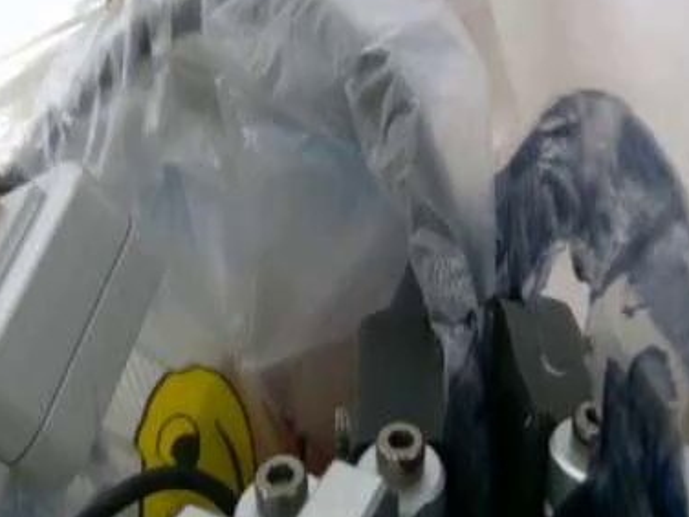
Prompt: Tell me the distance from the camera to point 669,10.
(1) 145.7 cm
(2) 42.1 cm
(3) 22.6 cm
(4) 78.3 cm
Response: (2)

Prompt: Tell me the distance from the camera to point 607,68.
(1) 43.7 cm
(2) 210.2 cm
(3) 95.9 cm
(4) 460.8 cm
Response: (1)

Prompt: Tell me the distance from the camera to point 416,83.
(1) 5.1 cm
(2) 11.1 cm
Response: (2)

Prompt: Tell me the distance from the camera to point 305,98.
(1) 1.8 cm
(2) 3.5 cm
(3) 7.0 cm
(4) 13.9 cm
Response: (4)

Prompt: Tell me the distance from the camera to point 103,138.
(1) 27.3 cm
(2) 18.1 cm
(3) 12.0 cm
(4) 41.0 cm
Response: (2)

